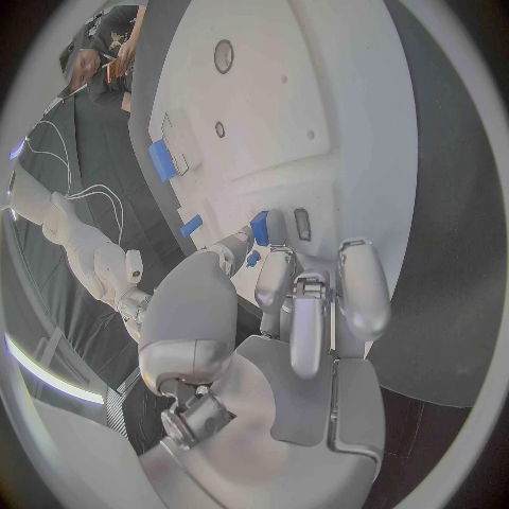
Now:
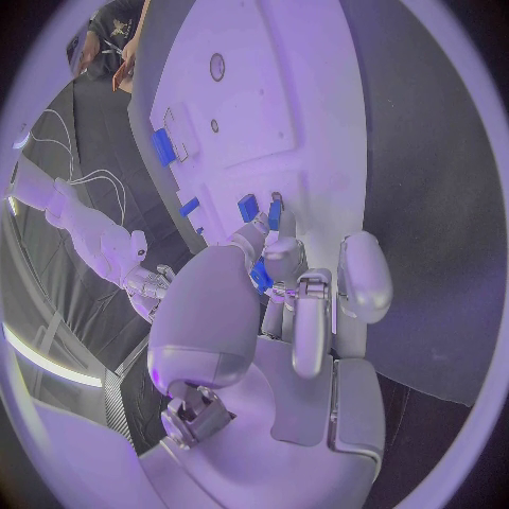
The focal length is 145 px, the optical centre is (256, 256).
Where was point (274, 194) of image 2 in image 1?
[297, 211]
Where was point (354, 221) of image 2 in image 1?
[397, 238]
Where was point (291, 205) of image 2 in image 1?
[320, 223]
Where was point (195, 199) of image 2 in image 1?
[198, 218]
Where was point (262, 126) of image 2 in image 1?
[284, 124]
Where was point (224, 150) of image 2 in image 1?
[232, 158]
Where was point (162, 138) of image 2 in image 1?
[161, 150]
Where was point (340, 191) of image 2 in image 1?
[383, 206]
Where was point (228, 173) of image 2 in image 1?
[237, 186]
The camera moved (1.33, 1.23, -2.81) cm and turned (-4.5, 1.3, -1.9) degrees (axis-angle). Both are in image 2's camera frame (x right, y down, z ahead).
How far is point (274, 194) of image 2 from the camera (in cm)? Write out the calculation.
Match in image 1: (297, 211)
Lens distortion: too large to triangulate
Depth ≈ 13.3 cm
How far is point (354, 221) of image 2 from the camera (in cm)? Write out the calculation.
Match in image 1: (397, 238)
Lens distortion: too large to triangulate
Depth ≈ 9.9 cm
